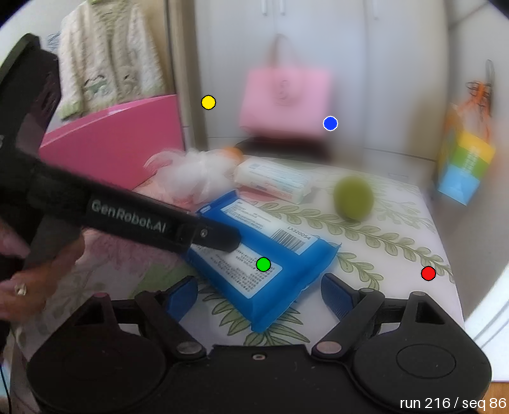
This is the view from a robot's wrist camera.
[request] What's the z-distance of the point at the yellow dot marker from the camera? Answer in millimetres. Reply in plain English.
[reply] Estimated at 946 mm.
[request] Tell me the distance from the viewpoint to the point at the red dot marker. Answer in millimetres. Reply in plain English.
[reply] It's 157 mm away.
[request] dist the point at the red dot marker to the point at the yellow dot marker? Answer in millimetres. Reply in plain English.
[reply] ~1053 mm
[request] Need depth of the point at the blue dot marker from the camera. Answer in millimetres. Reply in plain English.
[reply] 853 mm.
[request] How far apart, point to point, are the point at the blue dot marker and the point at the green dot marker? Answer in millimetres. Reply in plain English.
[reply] They're about 883 mm apart.
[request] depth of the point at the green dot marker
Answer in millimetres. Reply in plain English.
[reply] I'd estimate 138 mm.
